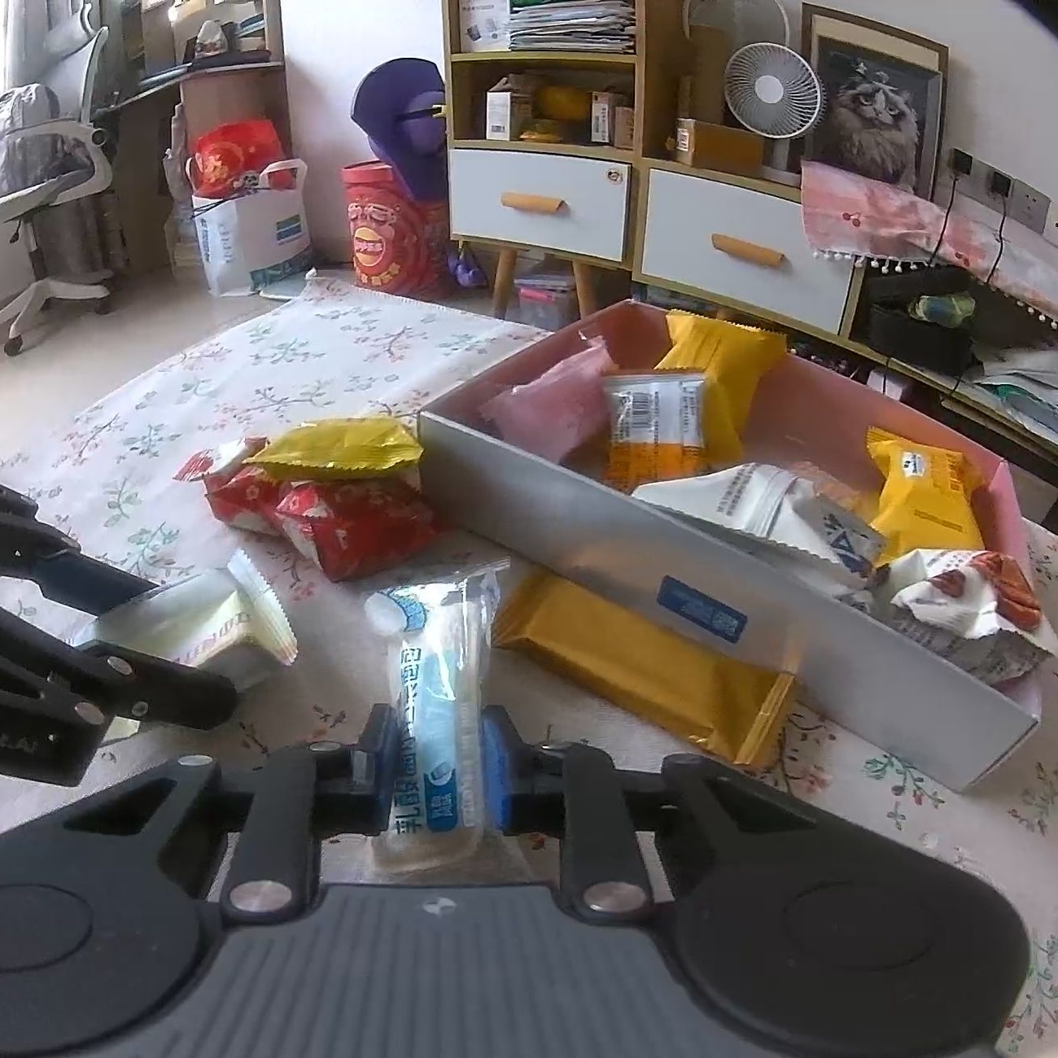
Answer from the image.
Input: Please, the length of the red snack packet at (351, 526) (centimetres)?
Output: approx. 5.8 cm
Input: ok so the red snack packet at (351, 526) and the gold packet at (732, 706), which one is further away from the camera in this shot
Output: the red snack packet
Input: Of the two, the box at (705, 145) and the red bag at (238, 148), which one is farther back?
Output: the red bag
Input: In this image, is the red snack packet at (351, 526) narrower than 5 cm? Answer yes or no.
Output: yes
